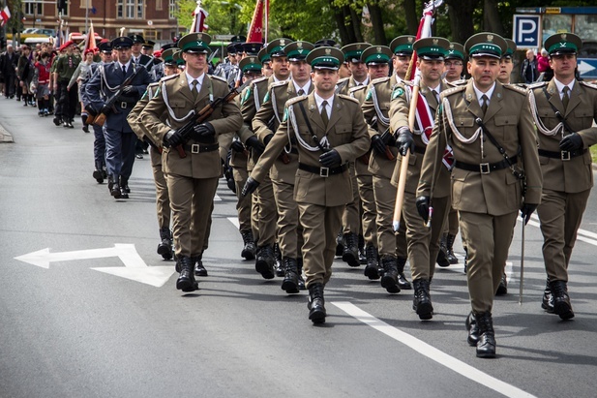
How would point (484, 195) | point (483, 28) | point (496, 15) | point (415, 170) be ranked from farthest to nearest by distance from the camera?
point (483, 28) > point (496, 15) > point (415, 170) > point (484, 195)

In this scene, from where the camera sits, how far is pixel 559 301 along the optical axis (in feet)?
30.4

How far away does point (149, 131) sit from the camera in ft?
35.1

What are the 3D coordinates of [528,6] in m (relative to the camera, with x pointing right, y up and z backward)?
(9.08, 7.60, -48.39)

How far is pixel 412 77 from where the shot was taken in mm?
11030

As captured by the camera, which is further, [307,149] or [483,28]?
[483,28]

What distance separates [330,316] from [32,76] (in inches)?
1401

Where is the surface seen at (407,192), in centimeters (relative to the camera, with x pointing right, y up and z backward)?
(89, 6, -1003)

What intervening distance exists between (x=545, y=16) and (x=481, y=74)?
1016 inches

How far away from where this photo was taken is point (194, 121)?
422 inches

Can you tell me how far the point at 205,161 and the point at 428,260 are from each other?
2.36 meters

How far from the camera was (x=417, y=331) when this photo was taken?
8.82 m

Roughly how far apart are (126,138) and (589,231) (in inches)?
256

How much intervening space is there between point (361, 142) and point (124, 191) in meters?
8.20

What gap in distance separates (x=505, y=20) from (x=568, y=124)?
141 ft

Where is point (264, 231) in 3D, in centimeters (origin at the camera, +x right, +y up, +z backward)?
(-31, -30, -1134)

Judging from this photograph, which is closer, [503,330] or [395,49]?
[503,330]

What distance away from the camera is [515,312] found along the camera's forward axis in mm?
9650

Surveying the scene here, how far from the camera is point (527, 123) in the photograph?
8418 millimetres

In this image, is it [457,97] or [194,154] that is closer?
[457,97]

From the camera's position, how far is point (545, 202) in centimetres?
971

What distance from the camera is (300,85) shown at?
36.2 feet

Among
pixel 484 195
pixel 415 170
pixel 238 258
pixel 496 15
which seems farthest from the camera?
pixel 496 15
